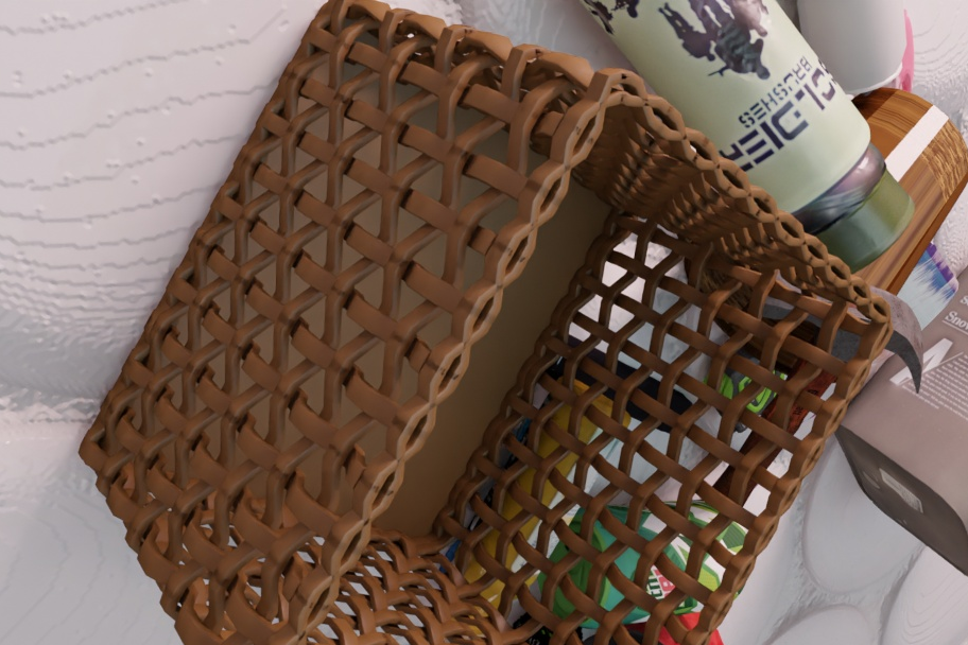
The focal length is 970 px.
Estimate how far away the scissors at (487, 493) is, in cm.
63.6
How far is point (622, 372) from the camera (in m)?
0.65
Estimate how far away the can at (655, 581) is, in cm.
69.6
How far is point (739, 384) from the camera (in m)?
0.70
